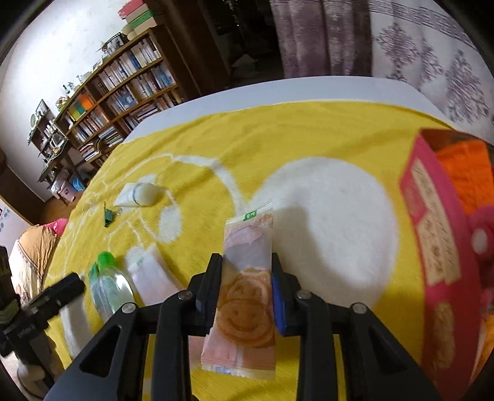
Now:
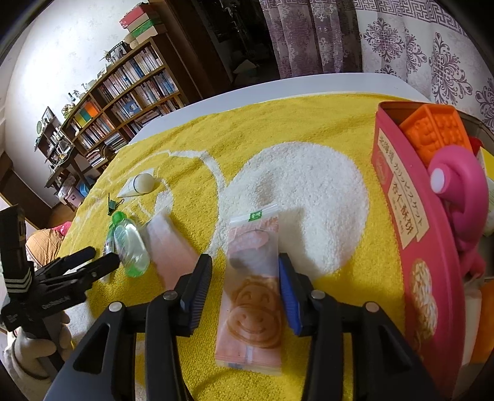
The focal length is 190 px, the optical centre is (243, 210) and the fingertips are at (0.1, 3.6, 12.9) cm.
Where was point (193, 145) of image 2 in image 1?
[201, 150]
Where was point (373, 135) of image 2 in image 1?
[405, 160]
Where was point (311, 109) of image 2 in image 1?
[333, 118]
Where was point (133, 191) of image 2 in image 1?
[132, 202]
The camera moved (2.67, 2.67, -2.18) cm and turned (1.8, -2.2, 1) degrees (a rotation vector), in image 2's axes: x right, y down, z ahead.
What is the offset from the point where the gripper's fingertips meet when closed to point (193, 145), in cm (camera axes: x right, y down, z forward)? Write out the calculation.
Match in image 1: (201, 150)
Lens distortion: too large to triangulate
Depth ≈ 27.9 cm
Right of the camera ≈ -7.8 cm
Down from the camera ≈ -10.2 cm
From the fingertips = (right, down, depth) - fingertips = (-7.8, -10.2, 27.9) - (0.1, 3.6, 12.9) = (-7.9, -13.8, 15.0) cm
Between the fingers? no
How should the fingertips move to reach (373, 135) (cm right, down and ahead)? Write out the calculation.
Match in image 1: (405, 160)
Lens distortion: too large to triangulate
Depth ≈ 16.5 cm
Right of the camera ≈ 14.8 cm
Down from the camera ≈ -8.5 cm
From the fingertips = (right, down, depth) - fingertips = (14.8, -8.5, 16.5) - (0.1, 3.6, 12.9) = (14.7, -12.1, 3.6) cm
Between the fingers? no
